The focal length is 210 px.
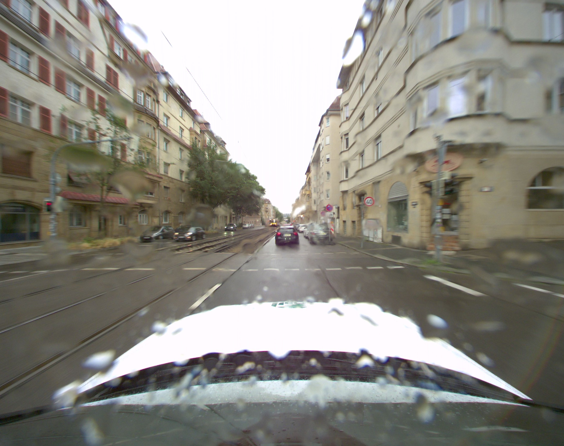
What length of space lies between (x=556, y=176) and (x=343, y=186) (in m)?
14.8

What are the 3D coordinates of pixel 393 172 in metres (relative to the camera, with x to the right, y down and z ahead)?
(6.65, -2.99, 13.05)

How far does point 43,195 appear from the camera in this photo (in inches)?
559

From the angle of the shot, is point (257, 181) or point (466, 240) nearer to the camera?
point (466, 240)

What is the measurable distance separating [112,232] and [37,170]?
7.33 metres

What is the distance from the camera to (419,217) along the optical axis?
10304 millimetres

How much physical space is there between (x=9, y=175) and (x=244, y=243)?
14.7 meters

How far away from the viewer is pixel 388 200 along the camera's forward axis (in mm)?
13453

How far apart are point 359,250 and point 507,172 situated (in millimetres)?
6916

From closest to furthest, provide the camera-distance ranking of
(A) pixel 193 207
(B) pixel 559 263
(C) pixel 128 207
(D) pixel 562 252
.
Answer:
1. (B) pixel 559 263
2. (D) pixel 562 252
3. (C) pixel 128 207
4. (A) pixel 193 207

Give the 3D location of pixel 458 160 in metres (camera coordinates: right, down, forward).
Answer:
(7.24, -2.55, 8.87)

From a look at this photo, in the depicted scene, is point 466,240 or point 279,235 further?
point 279,235

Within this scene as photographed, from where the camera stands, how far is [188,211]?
114 feet

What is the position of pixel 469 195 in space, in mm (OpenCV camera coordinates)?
(7736, -1088, 8876)

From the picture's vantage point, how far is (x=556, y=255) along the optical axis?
6.76 meters

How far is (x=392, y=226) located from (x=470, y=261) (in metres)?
6.75

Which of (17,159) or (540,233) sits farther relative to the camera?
(17,159)

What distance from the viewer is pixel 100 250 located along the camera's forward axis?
13.1 metres

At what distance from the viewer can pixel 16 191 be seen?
1276cm

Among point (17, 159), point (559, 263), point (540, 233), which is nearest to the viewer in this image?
point (559, 263)

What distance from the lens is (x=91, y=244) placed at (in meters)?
13.3

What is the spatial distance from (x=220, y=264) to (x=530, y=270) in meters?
9.30

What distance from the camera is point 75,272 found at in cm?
663
